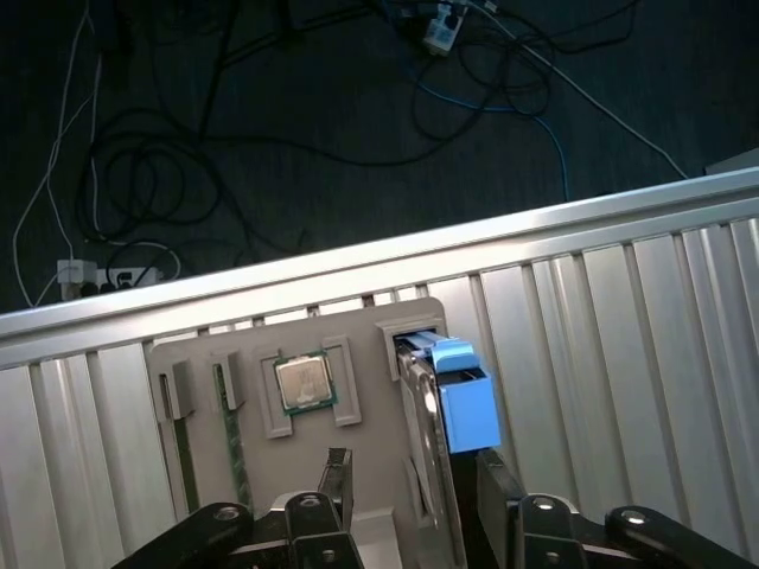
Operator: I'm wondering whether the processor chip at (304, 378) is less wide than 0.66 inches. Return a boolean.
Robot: false
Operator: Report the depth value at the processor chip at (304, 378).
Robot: around 12 inches
